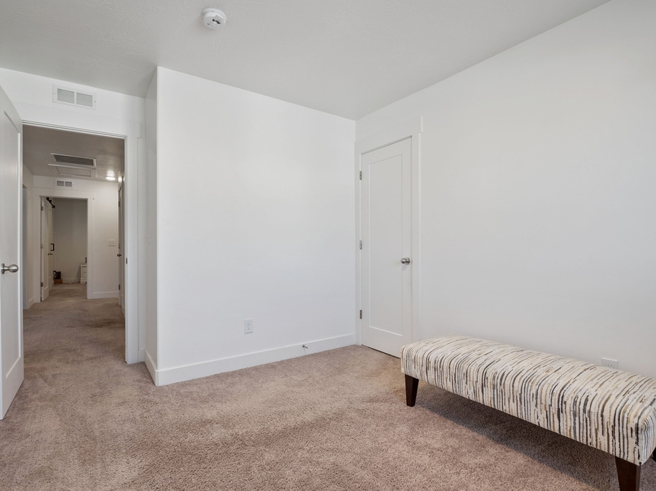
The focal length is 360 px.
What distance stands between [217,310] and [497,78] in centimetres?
271

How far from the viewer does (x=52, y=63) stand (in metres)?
2.61

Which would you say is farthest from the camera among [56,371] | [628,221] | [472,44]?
[56,371]

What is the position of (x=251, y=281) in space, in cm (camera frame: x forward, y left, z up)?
(312, 66, -31)

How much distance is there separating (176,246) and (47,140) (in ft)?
10.1

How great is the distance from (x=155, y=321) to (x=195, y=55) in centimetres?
193

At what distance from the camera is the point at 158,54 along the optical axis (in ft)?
8.19

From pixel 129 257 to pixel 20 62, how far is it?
159 centimetres

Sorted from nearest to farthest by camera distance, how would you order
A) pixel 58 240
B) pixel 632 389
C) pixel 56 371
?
1. pixel 632 389
2. pixel 56 371
3. pixel 58 240

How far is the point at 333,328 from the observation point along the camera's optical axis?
3635mm

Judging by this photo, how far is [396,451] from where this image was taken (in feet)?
5.87

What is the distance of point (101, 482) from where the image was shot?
155 cm

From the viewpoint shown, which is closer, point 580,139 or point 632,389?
point 632,389

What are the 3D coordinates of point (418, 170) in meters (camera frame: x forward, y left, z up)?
(3.06, -0.76, 0.64)

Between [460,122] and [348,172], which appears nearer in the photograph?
[460,122]

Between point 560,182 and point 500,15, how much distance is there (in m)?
1.03

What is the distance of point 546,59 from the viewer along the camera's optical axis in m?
2.23

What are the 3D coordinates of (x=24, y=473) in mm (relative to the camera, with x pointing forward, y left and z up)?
(1609, 1346, -1013)

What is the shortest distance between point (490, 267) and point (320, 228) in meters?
1.62

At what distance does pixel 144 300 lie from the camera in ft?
10.5

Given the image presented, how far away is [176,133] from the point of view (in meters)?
2.76

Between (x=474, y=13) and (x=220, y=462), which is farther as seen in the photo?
(x=474, y=13)

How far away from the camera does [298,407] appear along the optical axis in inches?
89.9
